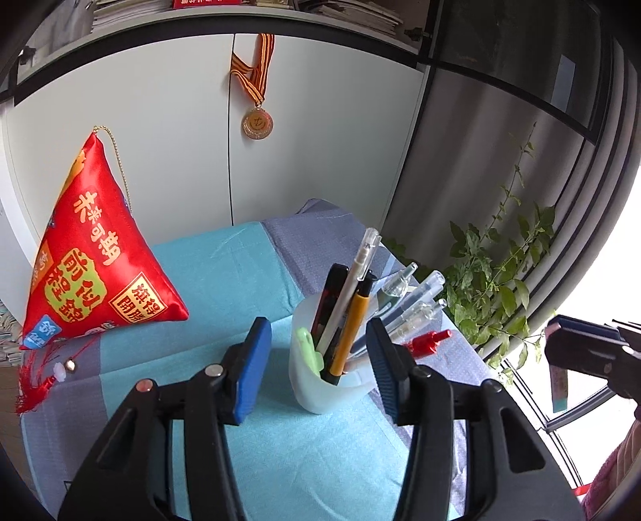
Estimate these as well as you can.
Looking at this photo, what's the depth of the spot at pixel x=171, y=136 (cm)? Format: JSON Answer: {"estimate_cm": 35.8}
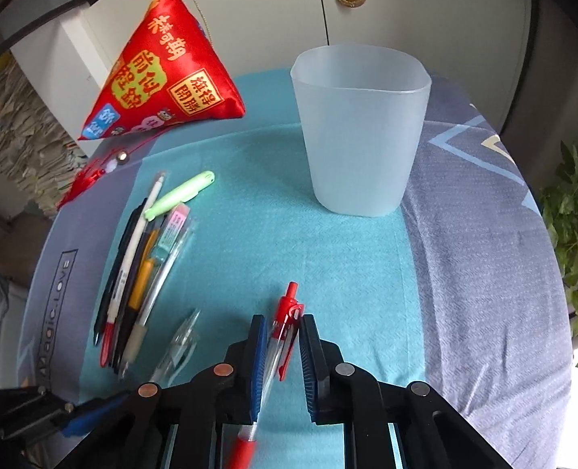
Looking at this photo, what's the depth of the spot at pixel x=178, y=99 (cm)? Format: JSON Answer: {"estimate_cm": 21.9}
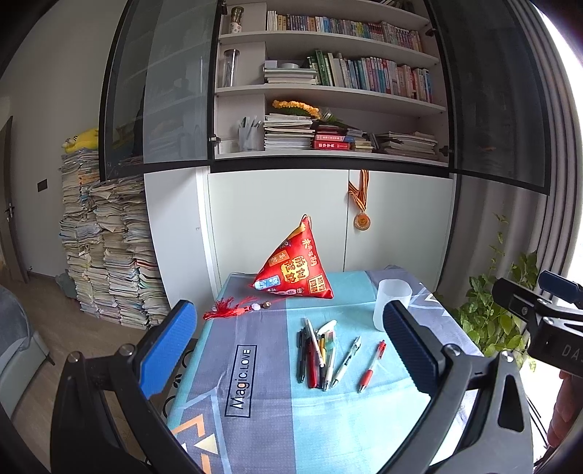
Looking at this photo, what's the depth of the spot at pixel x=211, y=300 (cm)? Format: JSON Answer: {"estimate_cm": 86.3}
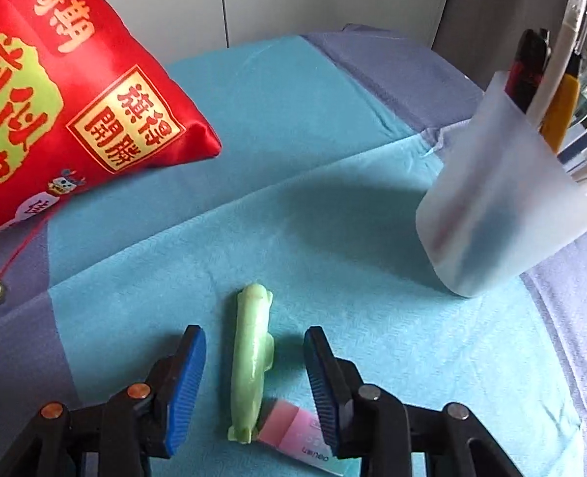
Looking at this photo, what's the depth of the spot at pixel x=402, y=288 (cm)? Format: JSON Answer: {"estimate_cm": 14.2}
